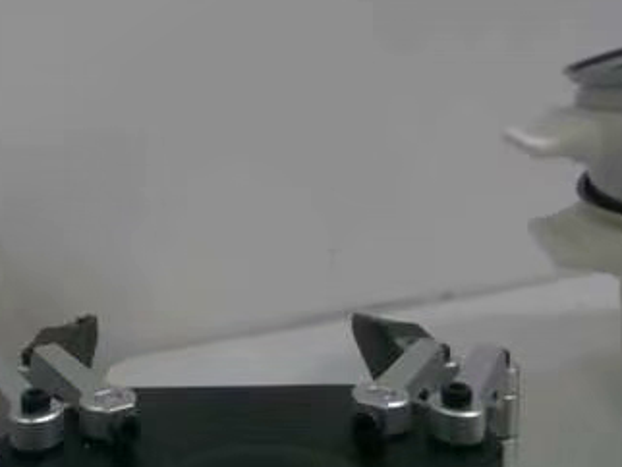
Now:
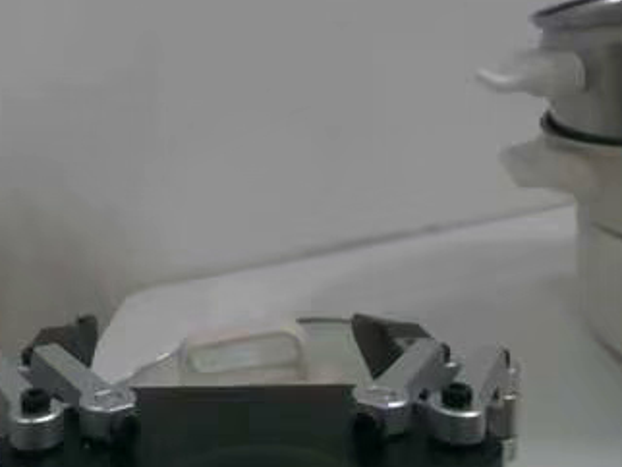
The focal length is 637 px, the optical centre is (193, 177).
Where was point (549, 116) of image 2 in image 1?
[587, 181]
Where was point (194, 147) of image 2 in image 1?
[187, 202]
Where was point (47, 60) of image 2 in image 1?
[33, 107]
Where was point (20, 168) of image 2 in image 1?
[1, 221]
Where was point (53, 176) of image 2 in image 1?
[36, 230]
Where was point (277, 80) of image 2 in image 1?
[277, 131]
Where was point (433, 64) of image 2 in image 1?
[445, 117]
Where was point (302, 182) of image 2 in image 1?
[303, 241]
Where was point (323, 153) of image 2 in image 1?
[326, 210]
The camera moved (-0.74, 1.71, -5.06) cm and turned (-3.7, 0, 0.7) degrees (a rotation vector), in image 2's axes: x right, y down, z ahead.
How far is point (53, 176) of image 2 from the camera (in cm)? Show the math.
Match in image 1: (36, 230)
Lens distortion: small
With the camera's turn undone = (36, 230) rotated by (3.7, 0, -0.7) degrees = (37, 191)
Disparity in x = 37 - 53 = -16 px
Pixels from centre = 37 - 193 = -156 px
Depth = (focal length * move right - pixels from centre * move ahead) / disparity = (637 * (-0.74) - (-156) * (-5.06)) / (-16) = (-471.38 - 789.36) / (-16) = -1260.74 / (-16) = 78.8 cm
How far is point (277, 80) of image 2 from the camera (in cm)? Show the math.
Match in image 1: (277, 131)
Lens distortion: small
With the camera's turn undone = (277, 131) rotated by (3.7, 0, -0.7) degrees = (277, 88)
Disparity in y = 88 - 80 = 8 px, too small to triangulate
Depth ~ 70.8 cm
